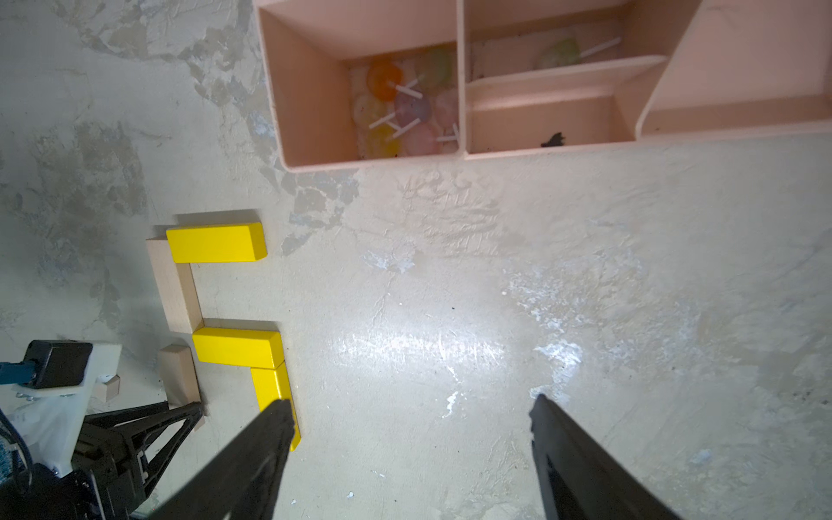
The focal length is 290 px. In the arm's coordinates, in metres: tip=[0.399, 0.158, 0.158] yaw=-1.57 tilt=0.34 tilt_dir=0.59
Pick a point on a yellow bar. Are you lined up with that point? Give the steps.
Yellow bar: pixel (232, 242)
Going straight down, the gripper lands at: (448, 291)
Error right in the image ≈ -0.186 m
Error up in the image ≈ 0.032 m
Image right, in the arm's axes = (cos(yaw), sin(yaw)) = (cos(-1.57), sin(-1.57)) = (0.001, -1.000)
Image up, in the arm's axes = (-sin(yaw), cos(yaw)) = (1.000, 0.001)
Move = error right · image right + error up · image up = -0.186 · (0.001, -1.000) + 0.032 · (1.000, 0.001) = (0.032, 0.186) m
New position = tip + move = (0.399, 0.158) + (0.032, 0.186) = (0.431, 0.344) m
Distance to move = √(0.032² + 0.186²) = 0.189 m
Lined up (within 0.02 m)? 0.189 ≥ 0.02, so no
